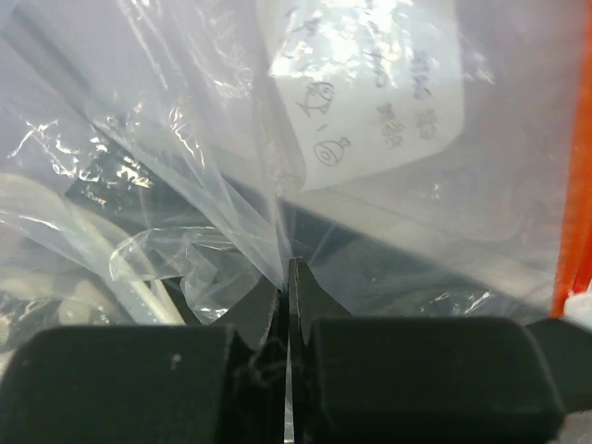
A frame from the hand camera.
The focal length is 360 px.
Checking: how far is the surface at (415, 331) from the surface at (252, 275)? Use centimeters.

17.5

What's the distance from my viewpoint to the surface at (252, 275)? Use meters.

0.204

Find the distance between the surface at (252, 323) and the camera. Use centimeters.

8.3

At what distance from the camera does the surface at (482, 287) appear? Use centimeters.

18.8

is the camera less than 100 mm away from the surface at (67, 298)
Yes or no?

No.

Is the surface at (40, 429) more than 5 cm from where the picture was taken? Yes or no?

No.

